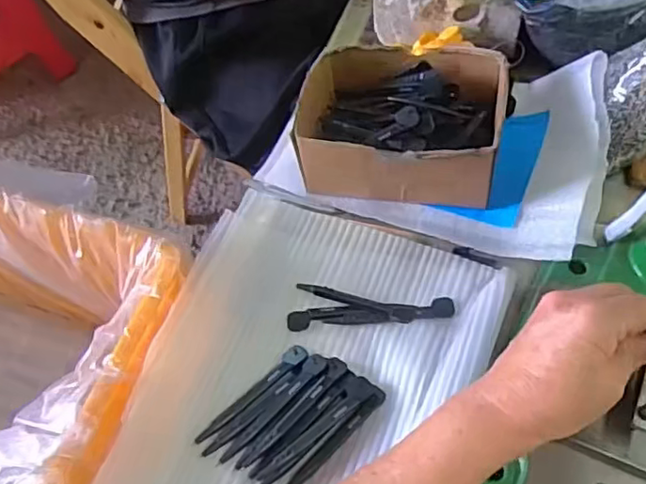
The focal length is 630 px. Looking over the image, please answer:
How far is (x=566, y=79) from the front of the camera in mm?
536

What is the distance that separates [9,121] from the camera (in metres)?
1.348

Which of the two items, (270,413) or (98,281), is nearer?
(270,413)

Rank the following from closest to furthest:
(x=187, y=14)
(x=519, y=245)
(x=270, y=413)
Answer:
(x=270, y=413)
(x=519, y=245)
(x=187, y=14)

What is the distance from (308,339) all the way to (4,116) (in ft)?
3.744

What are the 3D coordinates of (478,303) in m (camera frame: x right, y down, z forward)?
(0.118, 0.047, 0.463)

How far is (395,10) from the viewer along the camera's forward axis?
60.2 centimetres

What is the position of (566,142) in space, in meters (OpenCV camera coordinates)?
(0.203, -0.081, 0.513)

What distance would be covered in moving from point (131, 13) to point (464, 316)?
0.607 metres

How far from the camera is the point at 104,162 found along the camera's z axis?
129.3 centimetres

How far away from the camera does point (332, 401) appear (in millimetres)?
429

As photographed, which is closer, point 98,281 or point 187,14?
point 98,281

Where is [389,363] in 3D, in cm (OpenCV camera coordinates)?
(4.9, 8.9, 44.7)

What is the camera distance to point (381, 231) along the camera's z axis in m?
0.523

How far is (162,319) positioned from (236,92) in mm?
424

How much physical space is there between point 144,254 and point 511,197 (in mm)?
297

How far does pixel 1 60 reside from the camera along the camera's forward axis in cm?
132.5

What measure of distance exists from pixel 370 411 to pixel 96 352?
19.4 cm

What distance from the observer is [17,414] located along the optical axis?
1.518ft

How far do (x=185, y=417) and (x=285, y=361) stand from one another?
0.079m

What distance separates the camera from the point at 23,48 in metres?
1.354

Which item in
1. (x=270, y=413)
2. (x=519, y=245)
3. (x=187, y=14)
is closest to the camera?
(x=270, y=413)

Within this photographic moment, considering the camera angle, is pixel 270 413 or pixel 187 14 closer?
pixel 270 413
